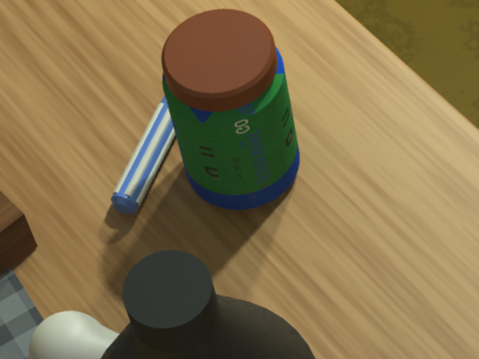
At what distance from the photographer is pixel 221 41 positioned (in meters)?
0.90

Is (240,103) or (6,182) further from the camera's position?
(6,182)

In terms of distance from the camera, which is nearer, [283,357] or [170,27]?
[283,357]

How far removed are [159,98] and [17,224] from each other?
0.13m

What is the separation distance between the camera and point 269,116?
904 millimetres

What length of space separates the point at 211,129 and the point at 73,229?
0.396ft

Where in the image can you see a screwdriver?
(144, 161)

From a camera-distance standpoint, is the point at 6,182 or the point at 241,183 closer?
the point at 241,183

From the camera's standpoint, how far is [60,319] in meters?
0.89

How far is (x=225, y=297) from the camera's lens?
61.9 centimetres

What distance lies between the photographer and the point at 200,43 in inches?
35.41

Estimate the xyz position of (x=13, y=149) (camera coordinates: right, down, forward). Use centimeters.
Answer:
(-13.1, -1.8, 101.1)

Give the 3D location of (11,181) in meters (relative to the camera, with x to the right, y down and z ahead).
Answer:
(-0.131, 0.001, 0.998)

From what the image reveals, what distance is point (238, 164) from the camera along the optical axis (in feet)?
3.03

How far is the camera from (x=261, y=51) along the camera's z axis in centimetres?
89.1

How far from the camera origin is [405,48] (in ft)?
6.04

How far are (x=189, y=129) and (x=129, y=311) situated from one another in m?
0.35

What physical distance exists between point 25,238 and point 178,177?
0.308 feet
